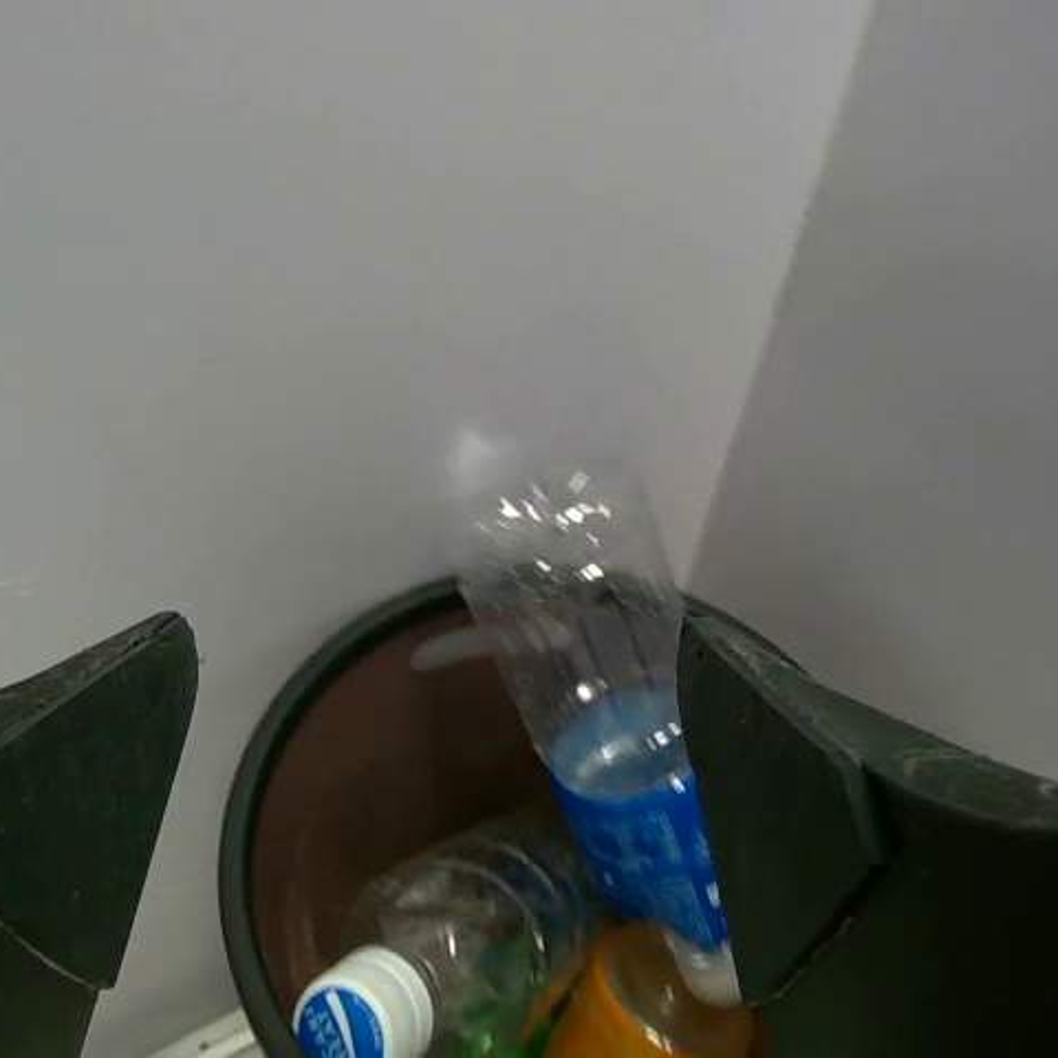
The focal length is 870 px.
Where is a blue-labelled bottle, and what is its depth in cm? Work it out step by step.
Position in the image: (565, 574)
Endpoints: (529, 475), (701, 951)
Span in the image = √((701 - 529)² + (951 - 475)²) = 506 px
Physical span ≈ 16.8 cm
Depth = focal length · physical span / span in the image = 870 · 16.8 / 506 = 28.9 cm
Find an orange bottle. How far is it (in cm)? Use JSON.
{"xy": [635, 1008], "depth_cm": 27.5}
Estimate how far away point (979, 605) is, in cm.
27.5
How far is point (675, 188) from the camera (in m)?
0.256
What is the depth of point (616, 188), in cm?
24.5
